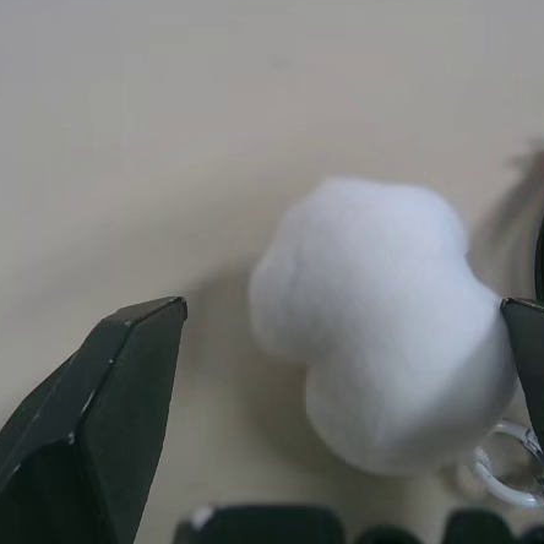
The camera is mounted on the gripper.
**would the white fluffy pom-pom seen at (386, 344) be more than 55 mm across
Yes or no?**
No

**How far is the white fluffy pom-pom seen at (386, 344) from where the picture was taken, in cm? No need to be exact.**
Approximately 9 cm.

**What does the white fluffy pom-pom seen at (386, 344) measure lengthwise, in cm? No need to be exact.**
6 cm, roughly.

